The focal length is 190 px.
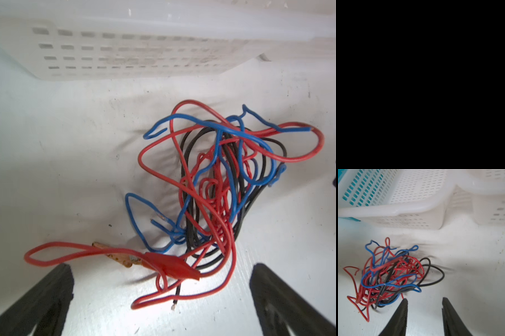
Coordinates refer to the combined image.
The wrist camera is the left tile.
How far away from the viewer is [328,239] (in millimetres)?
243

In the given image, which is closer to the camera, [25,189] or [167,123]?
[25,189]

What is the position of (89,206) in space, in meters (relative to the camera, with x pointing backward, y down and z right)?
(-0.149, 0.029, -0.064)

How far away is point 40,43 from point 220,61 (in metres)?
0.139

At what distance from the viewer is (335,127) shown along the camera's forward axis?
289mm

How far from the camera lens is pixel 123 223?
157mm

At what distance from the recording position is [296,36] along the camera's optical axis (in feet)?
0.366

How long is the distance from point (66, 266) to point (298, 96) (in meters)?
0.326

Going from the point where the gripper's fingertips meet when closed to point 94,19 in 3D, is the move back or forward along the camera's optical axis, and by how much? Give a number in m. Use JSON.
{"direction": "back", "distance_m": 0.027}

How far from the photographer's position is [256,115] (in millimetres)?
223

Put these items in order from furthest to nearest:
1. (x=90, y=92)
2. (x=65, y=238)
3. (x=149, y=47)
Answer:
(x=90, y=92) > (x=65, y=238) > (x=149, y=47)

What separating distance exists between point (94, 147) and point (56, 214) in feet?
0.186

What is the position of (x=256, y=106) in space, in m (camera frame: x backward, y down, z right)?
(-0.236, -0.072, 0.109)

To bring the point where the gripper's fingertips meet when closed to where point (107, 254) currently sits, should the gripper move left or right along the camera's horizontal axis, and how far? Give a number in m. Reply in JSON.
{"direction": "left", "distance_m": 0.042}

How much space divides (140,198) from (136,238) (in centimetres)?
3.2

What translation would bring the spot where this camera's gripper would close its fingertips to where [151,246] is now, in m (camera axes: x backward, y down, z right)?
(-0.068, 0.013, -0.011)

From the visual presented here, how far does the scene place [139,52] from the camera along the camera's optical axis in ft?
0.402

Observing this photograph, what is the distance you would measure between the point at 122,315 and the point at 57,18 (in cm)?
17.6

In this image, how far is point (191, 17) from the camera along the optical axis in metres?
0.082

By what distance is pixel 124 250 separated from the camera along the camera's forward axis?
0.135m

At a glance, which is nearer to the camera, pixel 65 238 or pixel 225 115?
pixel 65 238

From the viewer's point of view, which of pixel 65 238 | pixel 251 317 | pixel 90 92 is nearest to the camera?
pixel 65 238

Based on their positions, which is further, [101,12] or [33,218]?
[33,218]

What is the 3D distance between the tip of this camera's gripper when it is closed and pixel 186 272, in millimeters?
45

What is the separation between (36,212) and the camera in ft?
0.445

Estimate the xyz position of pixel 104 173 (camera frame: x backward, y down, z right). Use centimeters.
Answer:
(-15.7, 0.5, -5.5)

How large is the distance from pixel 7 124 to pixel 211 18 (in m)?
0.154
